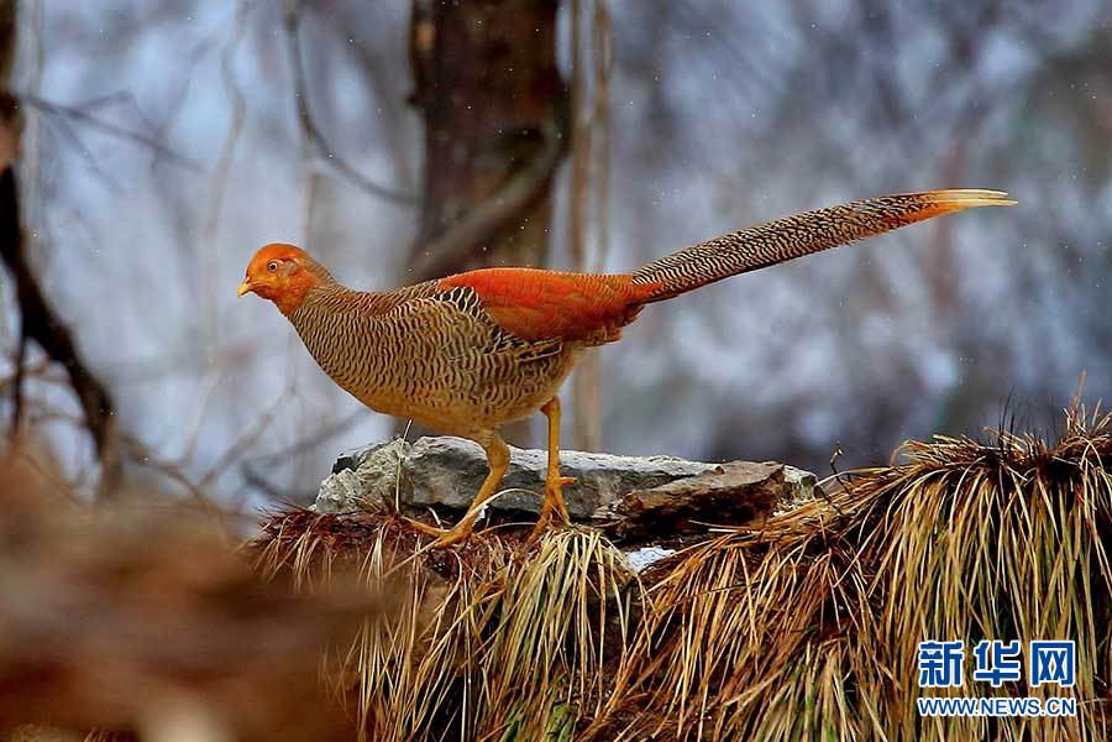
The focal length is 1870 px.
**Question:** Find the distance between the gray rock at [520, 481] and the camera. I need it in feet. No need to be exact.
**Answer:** 6

